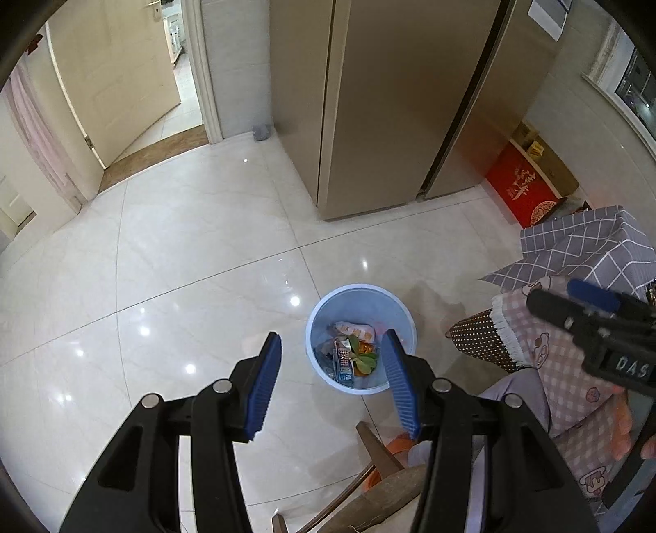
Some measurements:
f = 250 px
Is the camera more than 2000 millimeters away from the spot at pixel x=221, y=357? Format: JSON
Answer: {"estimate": false}
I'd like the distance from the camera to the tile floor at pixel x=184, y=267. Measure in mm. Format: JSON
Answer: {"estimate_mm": 817}
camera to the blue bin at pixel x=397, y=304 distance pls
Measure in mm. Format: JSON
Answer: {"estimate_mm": 558}
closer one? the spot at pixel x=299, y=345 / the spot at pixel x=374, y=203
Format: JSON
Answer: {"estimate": "spot at pixel x=299, y=345"}
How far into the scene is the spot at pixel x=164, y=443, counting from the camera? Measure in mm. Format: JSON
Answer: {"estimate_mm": 51}
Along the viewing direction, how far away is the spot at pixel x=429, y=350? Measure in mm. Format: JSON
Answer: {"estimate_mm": 775}
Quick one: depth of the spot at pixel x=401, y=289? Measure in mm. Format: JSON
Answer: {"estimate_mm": 860}
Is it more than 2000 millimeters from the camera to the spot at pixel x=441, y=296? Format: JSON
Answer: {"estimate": false}
